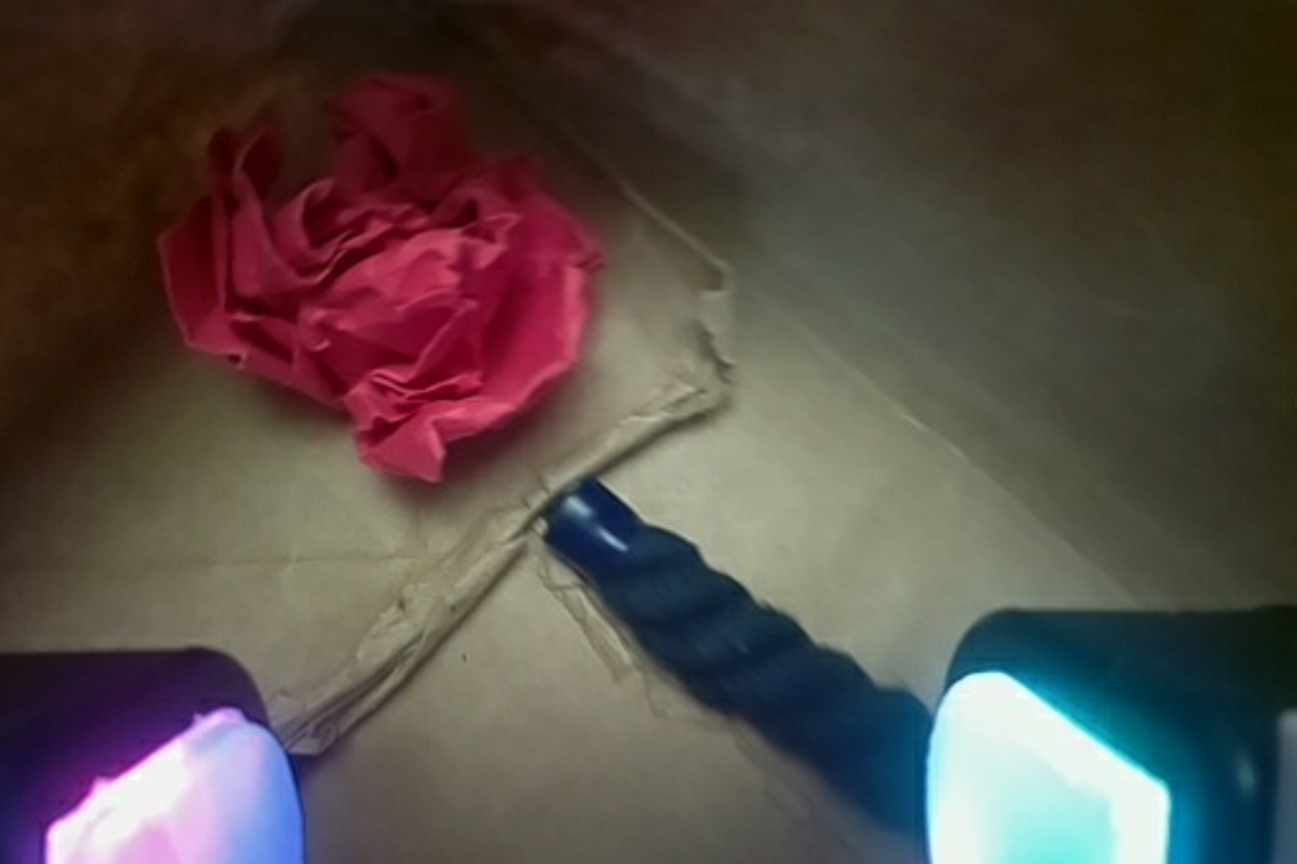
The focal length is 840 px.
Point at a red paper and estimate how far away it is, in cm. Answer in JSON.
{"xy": [414, 291], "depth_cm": 10.9}
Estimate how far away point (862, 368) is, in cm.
14.6
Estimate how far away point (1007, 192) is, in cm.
12.7
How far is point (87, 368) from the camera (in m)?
0.155
